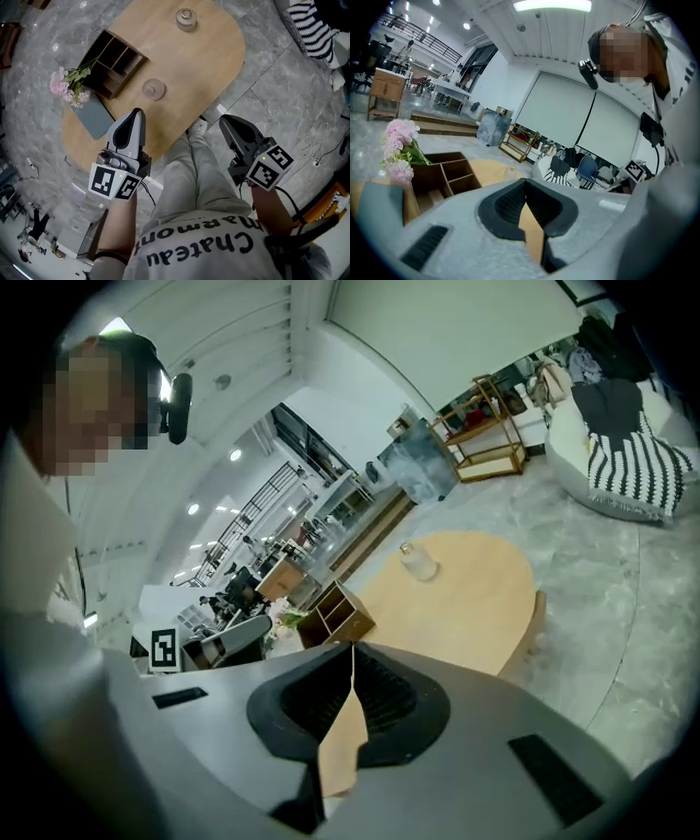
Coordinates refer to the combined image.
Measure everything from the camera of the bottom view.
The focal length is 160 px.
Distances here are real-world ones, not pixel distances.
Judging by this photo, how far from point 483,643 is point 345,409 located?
316.2cm

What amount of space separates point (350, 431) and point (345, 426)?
11.6cm

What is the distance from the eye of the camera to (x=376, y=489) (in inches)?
128.60

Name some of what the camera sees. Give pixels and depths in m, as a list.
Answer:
- jar [415, 561]: 0.370 m

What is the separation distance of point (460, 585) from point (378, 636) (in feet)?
0.731

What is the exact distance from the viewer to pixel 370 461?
2620mm

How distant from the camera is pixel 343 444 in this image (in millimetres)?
3021

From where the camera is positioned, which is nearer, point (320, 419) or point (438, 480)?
point (438, 480)

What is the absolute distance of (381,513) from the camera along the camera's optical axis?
236.1 centimetres

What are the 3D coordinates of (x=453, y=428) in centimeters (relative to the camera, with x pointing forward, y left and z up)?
(137.6, -110.3, 146.0)

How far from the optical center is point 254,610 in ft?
9.864

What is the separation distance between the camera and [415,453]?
1.425 metres

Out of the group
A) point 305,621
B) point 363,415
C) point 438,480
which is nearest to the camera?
point 305,621

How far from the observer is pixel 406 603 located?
388 mm

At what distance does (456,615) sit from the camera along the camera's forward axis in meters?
0.269

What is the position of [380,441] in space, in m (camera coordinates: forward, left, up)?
(2.252, -0.427, 1.840)

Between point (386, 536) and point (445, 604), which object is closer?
point (445, 604)

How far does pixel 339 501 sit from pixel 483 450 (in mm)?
2609
